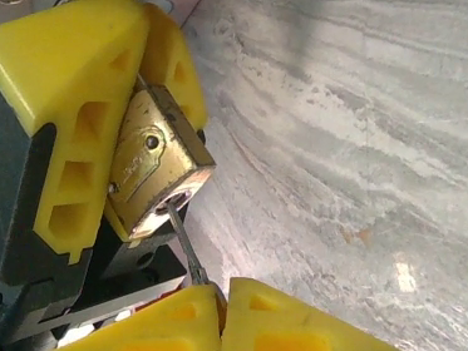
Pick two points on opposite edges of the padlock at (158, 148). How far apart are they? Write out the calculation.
Real span ≈ 2.5 cm
Edges: (110, 180), (192, 126)
Apparent span = √((192 - 110)² + (180 - 126)²) = 98 px
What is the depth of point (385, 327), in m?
0.11
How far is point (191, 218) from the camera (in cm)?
25.1
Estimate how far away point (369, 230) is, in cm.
11.1
